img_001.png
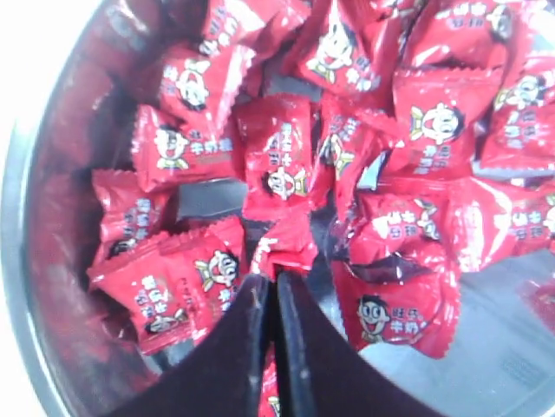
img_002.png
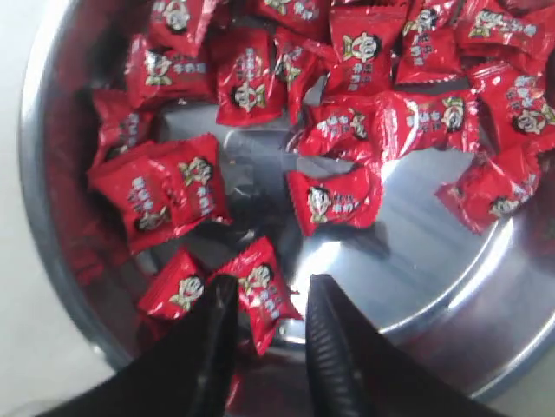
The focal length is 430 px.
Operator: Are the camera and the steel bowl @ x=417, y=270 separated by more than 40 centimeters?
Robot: Nope
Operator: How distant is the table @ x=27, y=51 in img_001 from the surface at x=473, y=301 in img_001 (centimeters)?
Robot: Around 19.0 centimeters
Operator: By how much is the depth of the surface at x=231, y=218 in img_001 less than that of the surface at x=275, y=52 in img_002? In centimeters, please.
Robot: 2.5 centimeters
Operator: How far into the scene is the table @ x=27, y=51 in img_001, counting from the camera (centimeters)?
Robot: Around 16.0 centimeters
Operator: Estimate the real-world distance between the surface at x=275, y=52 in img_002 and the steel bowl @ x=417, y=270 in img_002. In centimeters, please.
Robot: Around 12.1 centimeters
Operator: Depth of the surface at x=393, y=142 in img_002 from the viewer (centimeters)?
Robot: Around 18.7 centimeters
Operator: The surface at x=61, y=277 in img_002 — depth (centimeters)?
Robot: Around 16.8 centimeters
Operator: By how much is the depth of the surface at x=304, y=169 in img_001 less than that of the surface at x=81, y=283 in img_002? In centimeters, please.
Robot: 3.1 centimeters
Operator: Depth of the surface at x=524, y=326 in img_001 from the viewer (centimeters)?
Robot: Around 16.0 centimeters
